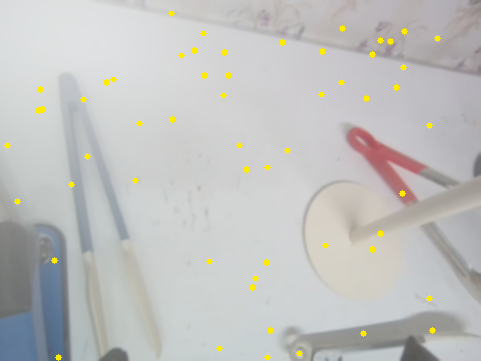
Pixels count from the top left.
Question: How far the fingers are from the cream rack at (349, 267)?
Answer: 26.1 cm.

